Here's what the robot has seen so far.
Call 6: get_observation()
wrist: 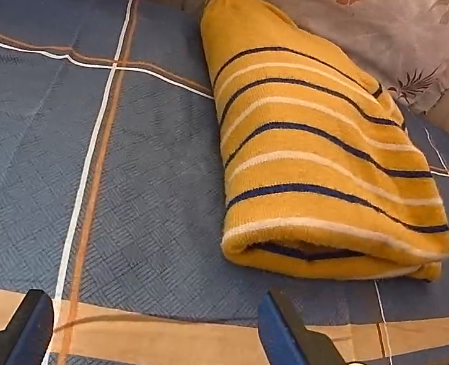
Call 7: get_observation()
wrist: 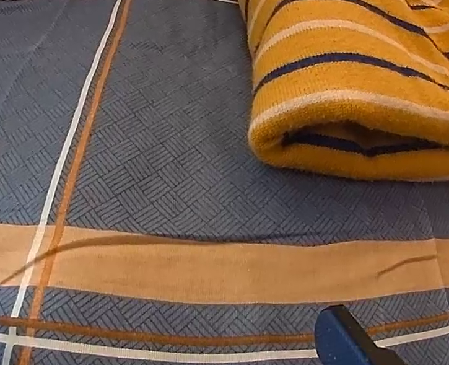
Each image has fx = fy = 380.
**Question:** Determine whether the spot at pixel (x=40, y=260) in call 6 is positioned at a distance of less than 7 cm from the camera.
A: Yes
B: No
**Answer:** B: No

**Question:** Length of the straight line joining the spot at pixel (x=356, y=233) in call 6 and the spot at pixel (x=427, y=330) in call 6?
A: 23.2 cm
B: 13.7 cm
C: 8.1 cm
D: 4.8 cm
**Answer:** B: 13.7 cm

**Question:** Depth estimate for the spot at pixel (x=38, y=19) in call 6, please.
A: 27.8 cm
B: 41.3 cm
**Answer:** A: 27.8 cm

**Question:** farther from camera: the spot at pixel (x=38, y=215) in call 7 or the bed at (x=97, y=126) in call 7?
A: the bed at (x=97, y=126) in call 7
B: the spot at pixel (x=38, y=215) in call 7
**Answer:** A: the bed at (x=97, y=126) in call 7

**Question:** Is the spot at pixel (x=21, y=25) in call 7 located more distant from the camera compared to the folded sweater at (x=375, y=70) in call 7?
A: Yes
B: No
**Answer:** A: Yes

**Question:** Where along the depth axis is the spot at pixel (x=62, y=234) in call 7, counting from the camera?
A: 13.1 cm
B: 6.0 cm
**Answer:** A: 13.1 cm

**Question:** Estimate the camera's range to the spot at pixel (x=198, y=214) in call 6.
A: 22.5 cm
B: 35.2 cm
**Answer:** A: 22.5 cm

